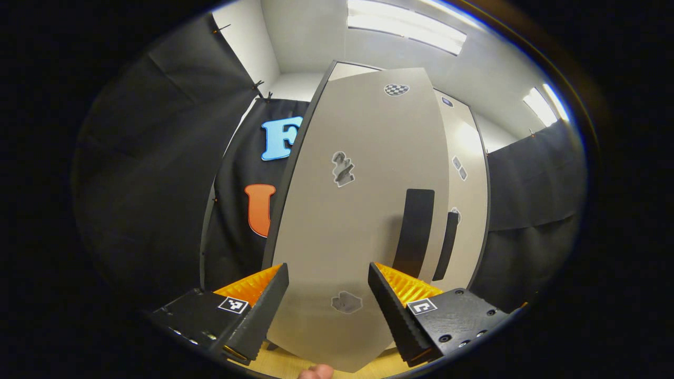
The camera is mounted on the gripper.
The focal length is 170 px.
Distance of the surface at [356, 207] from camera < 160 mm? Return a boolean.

false

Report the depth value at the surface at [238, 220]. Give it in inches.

It's about 28.0 in away.

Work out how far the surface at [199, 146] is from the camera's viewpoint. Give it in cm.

Approximately 55.9 cm.

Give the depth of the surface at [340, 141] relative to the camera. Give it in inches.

The surface at [340, 141] sits about 10.1 in away.

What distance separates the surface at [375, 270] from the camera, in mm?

Maybe 127 mm.

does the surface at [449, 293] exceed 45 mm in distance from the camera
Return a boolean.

true

